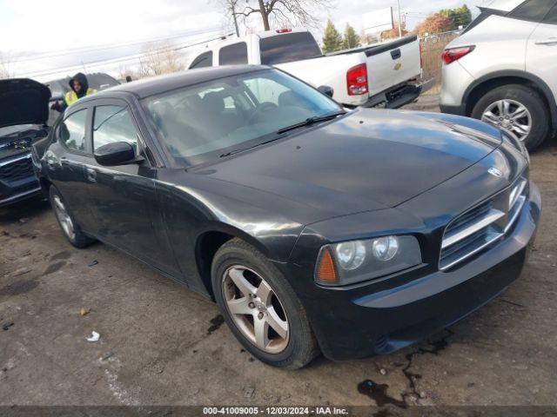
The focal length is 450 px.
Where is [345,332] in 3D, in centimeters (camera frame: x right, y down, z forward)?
(31, 58, 210)

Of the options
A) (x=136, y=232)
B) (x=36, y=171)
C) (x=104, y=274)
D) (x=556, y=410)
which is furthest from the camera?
(x=36, y=171)

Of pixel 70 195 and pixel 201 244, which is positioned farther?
pixel 70 195

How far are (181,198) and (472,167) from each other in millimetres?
1657

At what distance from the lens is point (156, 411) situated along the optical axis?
2.45m

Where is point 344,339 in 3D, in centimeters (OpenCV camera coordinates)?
(31, 62, 212)

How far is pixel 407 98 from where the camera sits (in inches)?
270

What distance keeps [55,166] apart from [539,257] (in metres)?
4.39

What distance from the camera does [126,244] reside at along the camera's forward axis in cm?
368

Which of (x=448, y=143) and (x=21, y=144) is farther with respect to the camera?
(x=21, y=144)

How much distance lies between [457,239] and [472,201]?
0.20m

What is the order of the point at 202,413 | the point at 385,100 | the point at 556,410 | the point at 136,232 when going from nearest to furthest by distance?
the point at 556,410 → the point at 202,413 → the point at 136,232 → the point at 385,100

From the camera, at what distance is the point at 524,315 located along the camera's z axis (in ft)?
8.68

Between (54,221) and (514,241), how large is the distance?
241 inches

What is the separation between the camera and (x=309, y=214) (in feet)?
6.94

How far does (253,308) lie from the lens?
256cm

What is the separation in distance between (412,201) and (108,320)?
2561 mm

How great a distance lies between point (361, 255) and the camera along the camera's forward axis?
6.66ft

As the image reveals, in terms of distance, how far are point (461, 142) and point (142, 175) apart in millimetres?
2062

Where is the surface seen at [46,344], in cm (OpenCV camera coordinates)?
(-171, 100, 331)

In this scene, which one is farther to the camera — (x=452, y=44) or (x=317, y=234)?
(x=452, y=44)

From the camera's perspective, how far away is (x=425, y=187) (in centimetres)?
224

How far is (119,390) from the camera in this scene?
2676 mm
